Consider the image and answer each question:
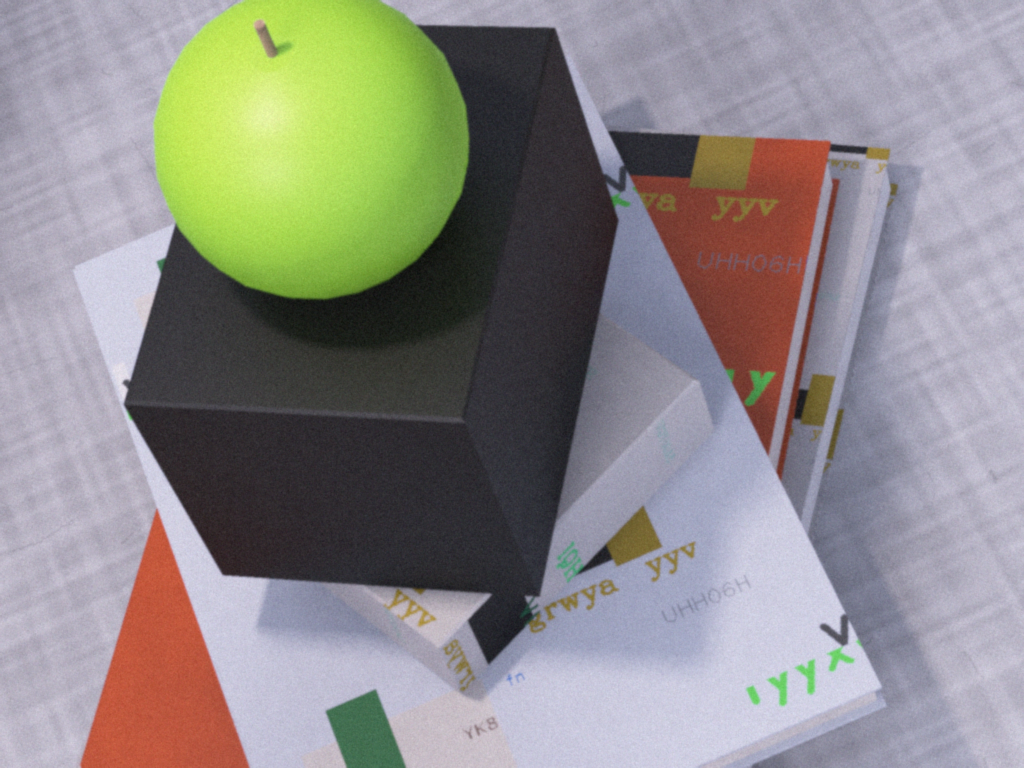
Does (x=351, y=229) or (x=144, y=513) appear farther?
(x=144, y=513)

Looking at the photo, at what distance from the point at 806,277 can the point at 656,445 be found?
3.34 inches

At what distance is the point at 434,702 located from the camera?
32.48 inches

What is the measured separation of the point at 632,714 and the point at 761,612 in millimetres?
40

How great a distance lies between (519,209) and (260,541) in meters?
0.103

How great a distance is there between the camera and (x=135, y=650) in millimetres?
863

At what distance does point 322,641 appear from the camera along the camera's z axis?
33.11 inches

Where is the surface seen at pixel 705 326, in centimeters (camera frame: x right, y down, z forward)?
(4.9, -1.5, 87.9)

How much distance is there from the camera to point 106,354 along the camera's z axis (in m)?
0.902

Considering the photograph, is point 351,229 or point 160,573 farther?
point 160,573

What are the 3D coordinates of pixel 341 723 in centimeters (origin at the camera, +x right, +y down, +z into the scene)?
(-4.1, 8.2, 82.7)

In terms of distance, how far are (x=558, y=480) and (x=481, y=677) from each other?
0.052 meters

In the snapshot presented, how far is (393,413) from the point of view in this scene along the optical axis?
0.745 metres

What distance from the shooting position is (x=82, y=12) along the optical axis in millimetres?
1031

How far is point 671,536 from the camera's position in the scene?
32.90 inches

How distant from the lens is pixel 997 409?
0.888 meters

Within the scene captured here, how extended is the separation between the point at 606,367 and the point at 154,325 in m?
0.122

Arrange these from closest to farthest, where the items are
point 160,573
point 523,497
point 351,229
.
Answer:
point 351,229 → point 523,497 → point 160,573

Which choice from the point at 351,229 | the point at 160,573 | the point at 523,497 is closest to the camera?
the point at 351,229

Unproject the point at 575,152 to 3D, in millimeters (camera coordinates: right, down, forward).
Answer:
(15, -55, 816)

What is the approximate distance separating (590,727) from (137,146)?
27.1 centimetres

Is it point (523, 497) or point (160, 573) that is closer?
point (523, 497)

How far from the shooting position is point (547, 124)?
2.597ft
